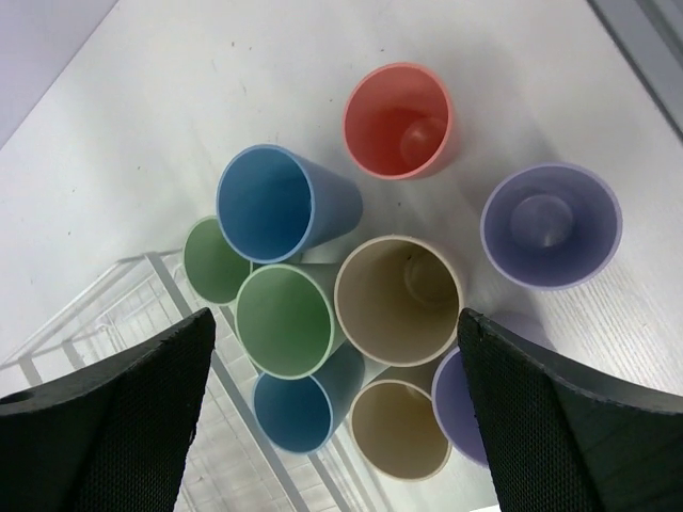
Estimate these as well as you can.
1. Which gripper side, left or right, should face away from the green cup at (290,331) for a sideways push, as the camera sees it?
right
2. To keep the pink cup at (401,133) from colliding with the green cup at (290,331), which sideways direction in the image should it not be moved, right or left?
left
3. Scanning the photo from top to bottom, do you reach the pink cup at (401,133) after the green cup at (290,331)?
no
